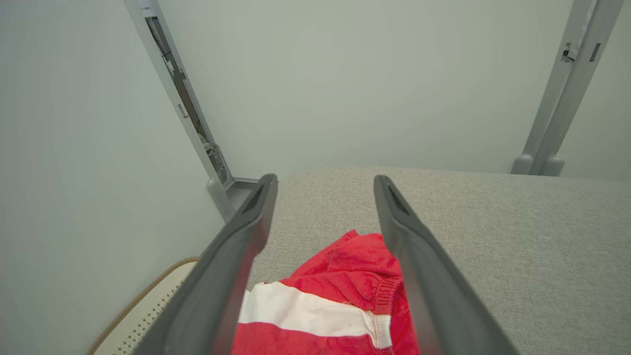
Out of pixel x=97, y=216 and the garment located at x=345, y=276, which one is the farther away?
Pixel x=97, y=216.

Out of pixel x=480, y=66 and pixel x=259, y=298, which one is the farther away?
Pixel x=480, y=66.

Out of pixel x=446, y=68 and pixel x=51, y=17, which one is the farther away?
Pixel x=446, y=68.

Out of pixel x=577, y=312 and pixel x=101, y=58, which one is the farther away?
Pixel x=101, y=58.

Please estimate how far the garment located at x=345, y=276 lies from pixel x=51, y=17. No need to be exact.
~565 millimetres.

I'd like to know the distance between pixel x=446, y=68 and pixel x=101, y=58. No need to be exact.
~709 millimetres.

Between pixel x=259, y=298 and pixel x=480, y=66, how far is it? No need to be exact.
~626 millimetres.

